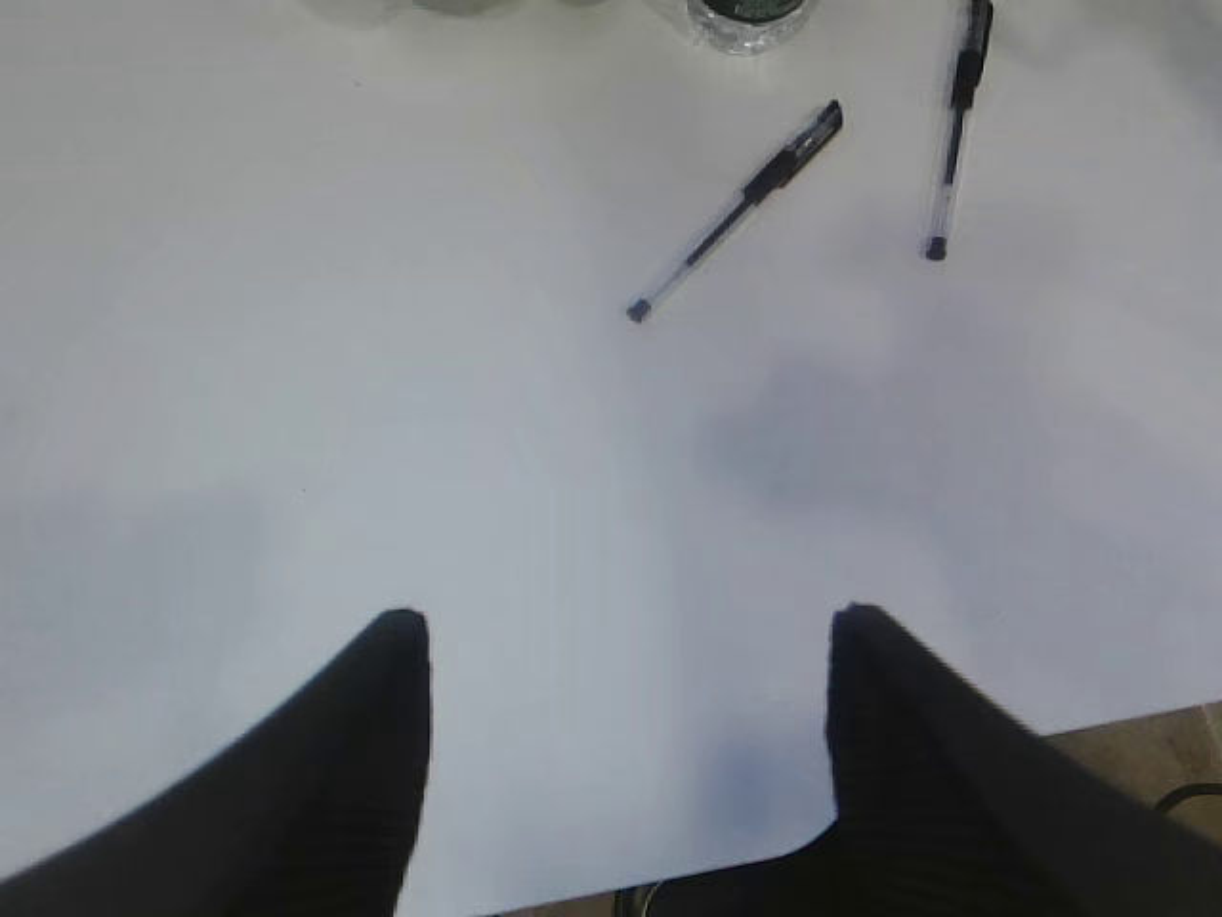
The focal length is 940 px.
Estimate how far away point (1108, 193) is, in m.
0.46
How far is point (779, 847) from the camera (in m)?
0.37
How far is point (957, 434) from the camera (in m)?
0.42
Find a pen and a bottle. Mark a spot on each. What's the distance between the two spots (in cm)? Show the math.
Pen: pixel (799, 151), depth ≈ 45.2 cm
Bottle: pixel (732, 33), depth ≈ 45.6 cm
Difference across the image ≈ 6.6 cm
Depth difference = 45.6 − 45.2 = 0.4 cm
Total distance = √(difference across the image² + depth difference²) = √(6.6² + 0.4²) = 6.6 cm
